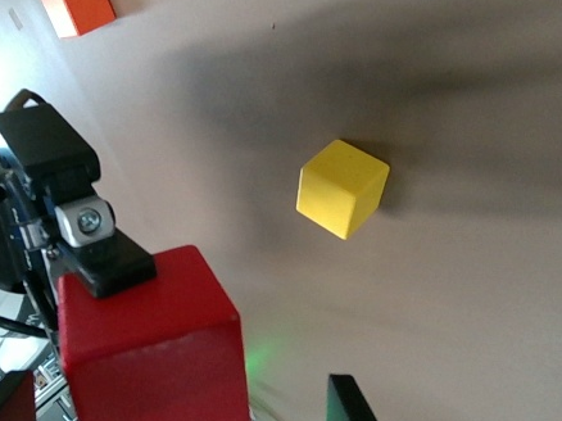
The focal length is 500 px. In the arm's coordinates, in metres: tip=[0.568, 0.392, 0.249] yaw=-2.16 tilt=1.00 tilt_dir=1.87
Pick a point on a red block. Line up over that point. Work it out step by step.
Red block: at (152, 352)
Where the gripper would land: (186, 384)
Error right in the image ≈ -0.005 m
Error up in the image ≈ 0.024 m
Image right, in the arm's axes = (cos(yaw), sin(yaw)) = (cos(-2.16), sin(-2.16)) = (-0.556, -0.831)
Image up, in the arm's axes = (-sin(yaw), cos(yaw)) = (0.831, -0.556)
Move = error right × image right + error up × image up = -0.005 × (-0.556, -0.831) + 0.024 × (0.831, -0.556) = (0.023, -0.009) m
Target = tip + move = (0.568, 0.392) + (0.023, -0.009) = (0.591, 0.383) m
Length of the move = √(0.023² + (-0.009)²) = 0.025 m
Already lined up (within 0.02 m)? 0.025 ≥ 0.02, so no
